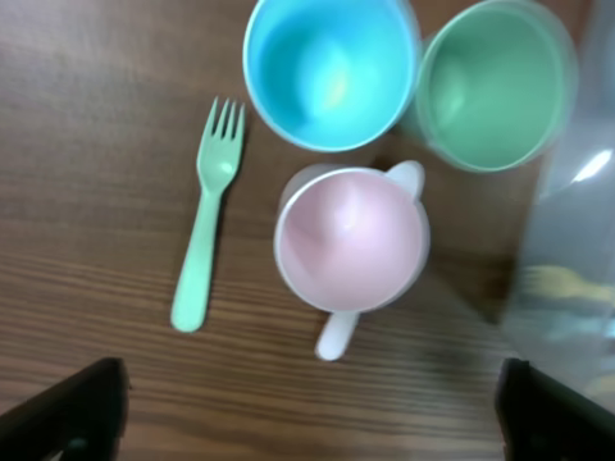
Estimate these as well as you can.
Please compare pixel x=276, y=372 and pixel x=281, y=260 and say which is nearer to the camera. pixel x=281, y=260
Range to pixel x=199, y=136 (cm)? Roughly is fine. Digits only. 26
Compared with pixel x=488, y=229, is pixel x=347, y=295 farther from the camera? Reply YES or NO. NO
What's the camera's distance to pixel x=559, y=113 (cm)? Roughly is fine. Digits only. 20
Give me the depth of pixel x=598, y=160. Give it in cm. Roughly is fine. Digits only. 30
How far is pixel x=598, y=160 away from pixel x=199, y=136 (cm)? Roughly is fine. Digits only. 29
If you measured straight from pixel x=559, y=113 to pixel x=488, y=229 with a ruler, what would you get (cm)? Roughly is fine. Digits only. 12
